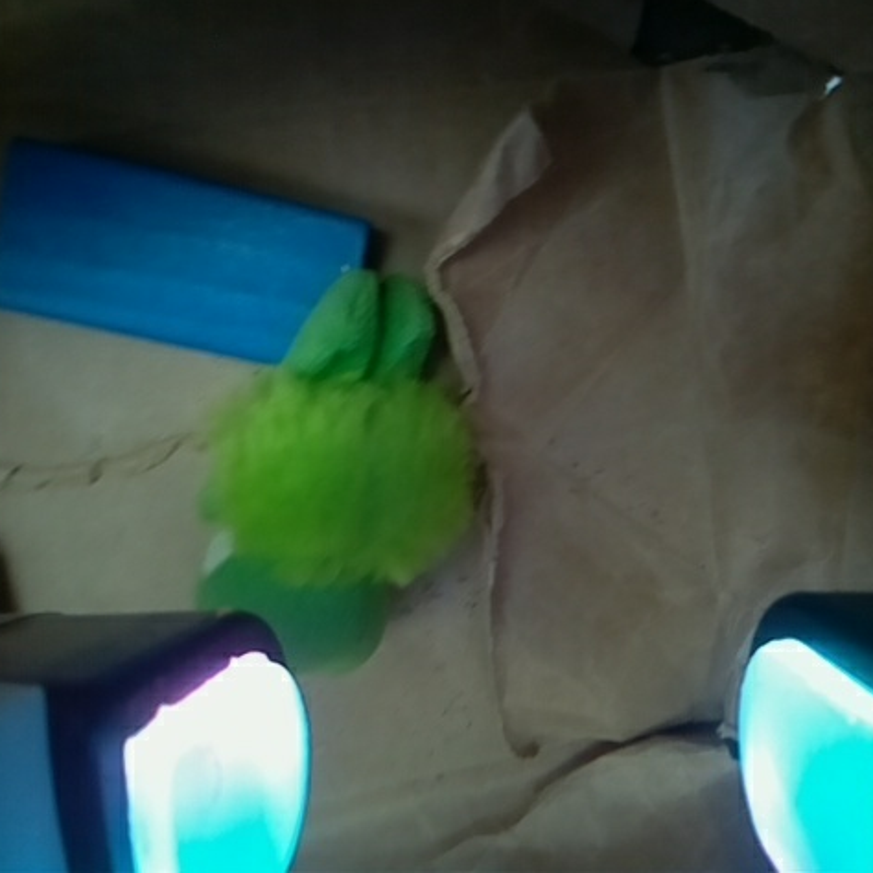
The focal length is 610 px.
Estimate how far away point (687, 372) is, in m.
0.133
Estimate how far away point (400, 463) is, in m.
0.095
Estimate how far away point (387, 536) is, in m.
0.097
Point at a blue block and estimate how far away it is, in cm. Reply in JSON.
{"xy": [113, 245], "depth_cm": 9.6}
